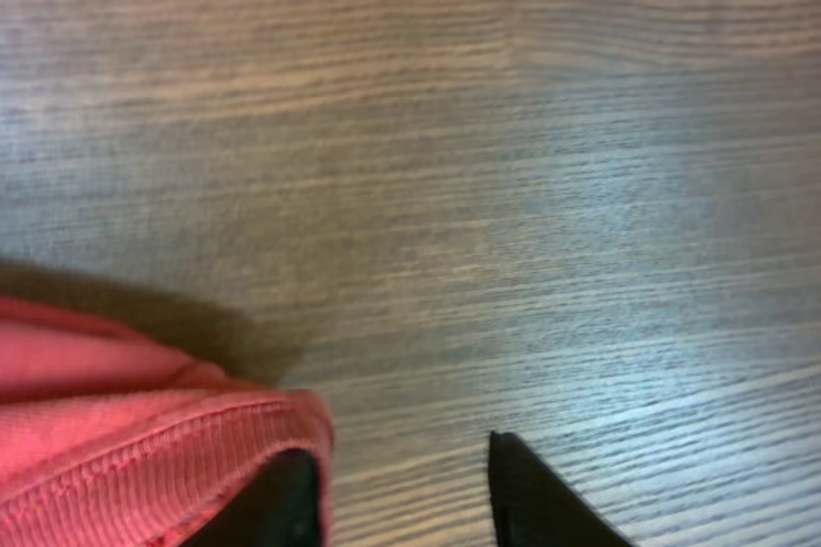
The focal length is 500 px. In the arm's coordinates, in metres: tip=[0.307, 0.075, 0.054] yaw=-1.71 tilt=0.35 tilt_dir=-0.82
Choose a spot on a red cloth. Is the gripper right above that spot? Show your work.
Red cloth: pixel (104, 439)
Spot straight below the gripper: (369, 349)
Offset right in the picture ≈ -0.070 m
Offset up in the picture ≈ -0.012 m
Picture right, in the arm's axes = (cos(yaw), sin(yaw)) = (cos(-1.71), sin(-1.71)) = (-0.139, -0.990)
Picture up, in the arm's axes = (-sin(yaw), cos(yaw)) = (0.990, -0.139)
Move = offset right × picture right + offset up × picture up = -0.070 × (-0.139, -0.990) + (-0.012) × (0.990, -0.139) = (-0.002, 0.071) m
New position = tip + move = (0.307, 0.075) + (-0.002, 0.071) = (0.305, 0.146) m
Length of the move = √((-0.002)² + 0.071²) = 0.071 m
Lined up (within 0.02 m)? 0.071 ≥ 0.02, so no
